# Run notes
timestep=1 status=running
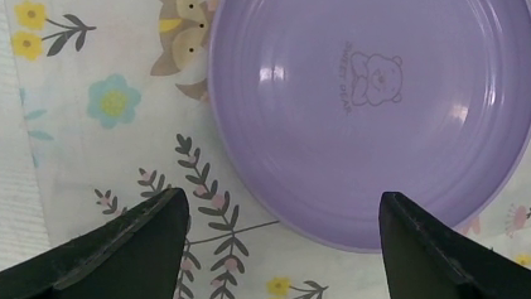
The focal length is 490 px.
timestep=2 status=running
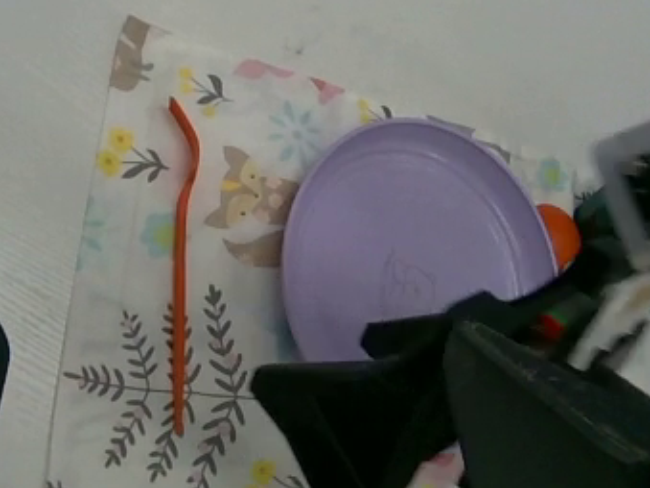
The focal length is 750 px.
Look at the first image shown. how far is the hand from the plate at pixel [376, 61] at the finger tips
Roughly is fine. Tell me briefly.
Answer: It measures 6in.
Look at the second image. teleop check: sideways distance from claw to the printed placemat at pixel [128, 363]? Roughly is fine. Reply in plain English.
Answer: 2in to the left to line up with the printed placemat at pixel [128, 363].
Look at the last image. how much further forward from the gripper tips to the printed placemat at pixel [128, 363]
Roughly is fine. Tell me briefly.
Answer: 4in ahead.
